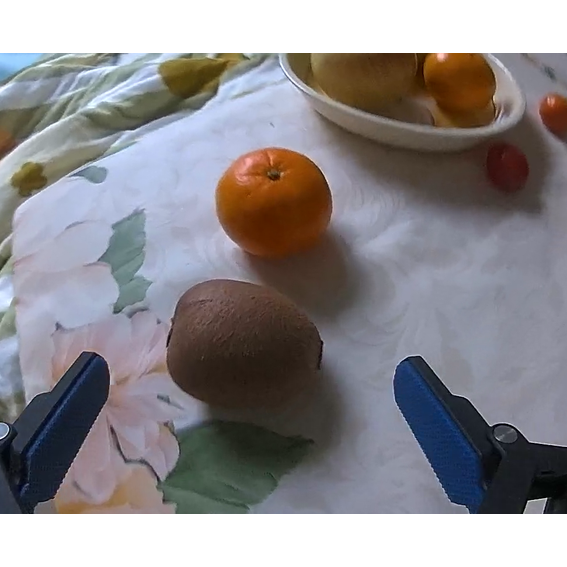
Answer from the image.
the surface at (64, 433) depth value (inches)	3.0
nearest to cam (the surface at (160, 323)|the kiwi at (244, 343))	kiwi at (244, 343)
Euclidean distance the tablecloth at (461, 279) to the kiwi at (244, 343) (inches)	4.8
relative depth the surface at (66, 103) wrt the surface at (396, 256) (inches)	15.8
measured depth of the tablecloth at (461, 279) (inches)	6.9
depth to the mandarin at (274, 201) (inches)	6.2
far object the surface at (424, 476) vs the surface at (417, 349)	surface at (417, 349)
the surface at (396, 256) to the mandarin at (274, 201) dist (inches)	2.9
